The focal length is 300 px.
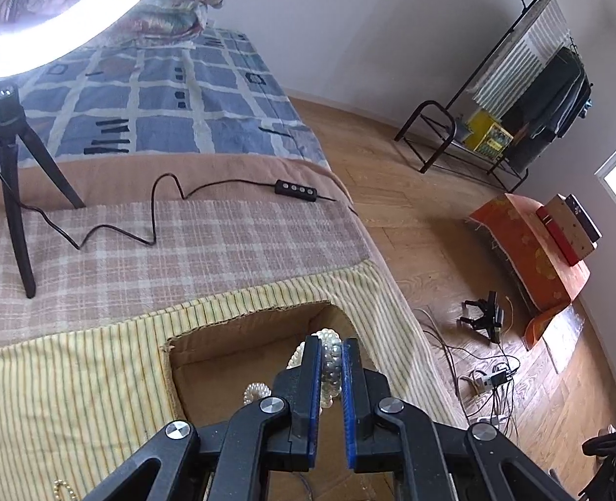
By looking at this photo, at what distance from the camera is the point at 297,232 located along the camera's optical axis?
0.42 metres

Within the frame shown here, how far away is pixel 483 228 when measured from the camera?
141.4cm

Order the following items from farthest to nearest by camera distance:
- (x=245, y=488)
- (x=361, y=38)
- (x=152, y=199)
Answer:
(x=361, y=38) → (x=152, y=199) → (x=245, y=488)

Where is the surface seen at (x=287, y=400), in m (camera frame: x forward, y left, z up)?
(0.081, 0.007, -0.044)

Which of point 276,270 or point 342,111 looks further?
point 342,111

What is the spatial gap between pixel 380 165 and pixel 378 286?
116.4 cm

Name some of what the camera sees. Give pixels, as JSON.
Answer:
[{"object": "ring-light tripod", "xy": [16, 195]}, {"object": "long white pearl necklace", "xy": [328, 377]}]

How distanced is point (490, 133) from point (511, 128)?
396 millimetres

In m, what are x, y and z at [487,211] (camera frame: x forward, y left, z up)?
(1.367, -0.922, 0.218)

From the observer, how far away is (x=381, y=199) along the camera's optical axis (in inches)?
48.53

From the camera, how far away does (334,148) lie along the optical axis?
1.34 m

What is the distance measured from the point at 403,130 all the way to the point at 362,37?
644mm

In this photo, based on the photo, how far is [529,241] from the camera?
1.19m

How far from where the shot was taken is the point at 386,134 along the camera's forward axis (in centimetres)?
177.3

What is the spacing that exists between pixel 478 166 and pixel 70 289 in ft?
9.58

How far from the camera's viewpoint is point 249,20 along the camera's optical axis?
1078 millimetres

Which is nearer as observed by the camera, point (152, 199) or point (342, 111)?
point (152, 199)

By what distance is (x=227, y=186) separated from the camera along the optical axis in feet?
1.36
